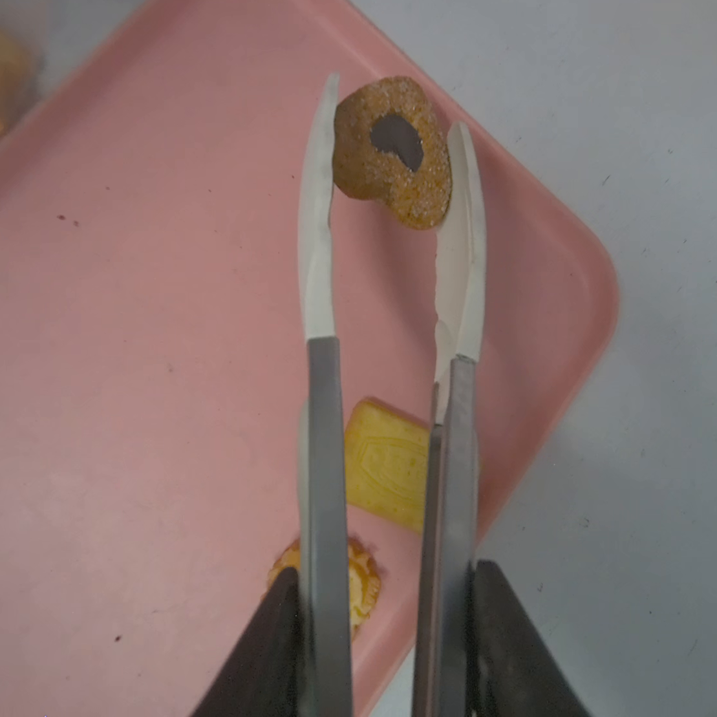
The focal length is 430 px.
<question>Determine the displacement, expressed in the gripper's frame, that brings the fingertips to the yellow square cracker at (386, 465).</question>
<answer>0.007 m to the right, 0.021 m down, 0.062 m forward</answer>
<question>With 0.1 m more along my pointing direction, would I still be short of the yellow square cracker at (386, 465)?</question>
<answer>no</answer>
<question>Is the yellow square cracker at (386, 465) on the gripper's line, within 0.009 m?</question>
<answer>no</answer>
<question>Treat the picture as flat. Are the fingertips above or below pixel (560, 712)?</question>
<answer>above</answer>
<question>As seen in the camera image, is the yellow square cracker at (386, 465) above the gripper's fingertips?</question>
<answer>yes</answer>
